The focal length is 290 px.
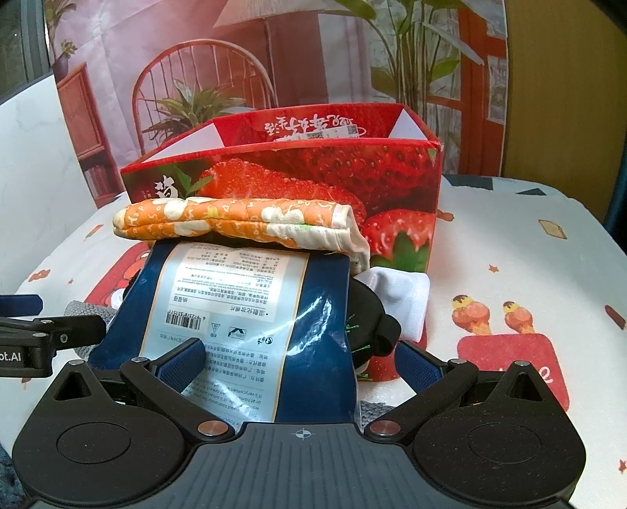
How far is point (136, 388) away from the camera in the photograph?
6.7 cm

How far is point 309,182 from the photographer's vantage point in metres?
0.228

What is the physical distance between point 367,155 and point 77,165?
1.066 meters

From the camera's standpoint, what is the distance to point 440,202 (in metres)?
0.380

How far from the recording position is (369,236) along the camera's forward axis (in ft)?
0.820

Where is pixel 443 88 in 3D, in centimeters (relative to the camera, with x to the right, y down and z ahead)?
(29.4, -38.2, 46.3)

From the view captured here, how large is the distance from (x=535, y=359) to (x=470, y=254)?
143 mm

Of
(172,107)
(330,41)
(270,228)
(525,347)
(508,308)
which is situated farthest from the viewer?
(172,107)

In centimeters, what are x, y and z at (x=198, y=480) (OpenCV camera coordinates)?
(-1.8, 3.7, 4.0)

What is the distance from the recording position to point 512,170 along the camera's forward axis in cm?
51.9

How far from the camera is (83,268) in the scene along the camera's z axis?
0.368 m

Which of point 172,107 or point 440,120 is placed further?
point 172,107

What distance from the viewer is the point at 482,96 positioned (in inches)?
17.52

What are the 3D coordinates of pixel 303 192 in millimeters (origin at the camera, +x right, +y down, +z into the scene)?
(1, -66, 235)

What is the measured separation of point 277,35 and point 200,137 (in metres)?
0.315

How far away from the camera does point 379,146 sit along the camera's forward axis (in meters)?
0.196

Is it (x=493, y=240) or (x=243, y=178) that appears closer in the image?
(x=243, y=178)

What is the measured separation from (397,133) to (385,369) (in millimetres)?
312

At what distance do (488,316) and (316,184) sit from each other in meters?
0.187

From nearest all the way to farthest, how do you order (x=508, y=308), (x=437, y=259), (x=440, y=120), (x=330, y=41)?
(x=508, y=308) < (x=437, y=259) < (x=330, y=41) < (x=440, y=120)

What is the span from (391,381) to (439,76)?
1.926ft

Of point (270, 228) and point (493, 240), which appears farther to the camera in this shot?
point (493, 240)

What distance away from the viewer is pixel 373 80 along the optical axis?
497mm
